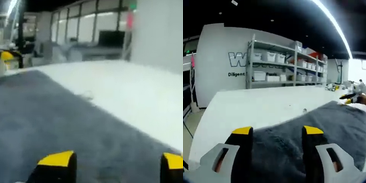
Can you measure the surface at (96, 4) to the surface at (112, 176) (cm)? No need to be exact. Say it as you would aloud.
Four hundred ninety centimetres.
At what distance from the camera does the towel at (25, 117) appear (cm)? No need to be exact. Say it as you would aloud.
Twenty-six centimetres.
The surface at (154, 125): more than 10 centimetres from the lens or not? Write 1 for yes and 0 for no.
1
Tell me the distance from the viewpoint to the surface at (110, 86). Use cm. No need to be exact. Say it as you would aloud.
Forty-eight centimetres.
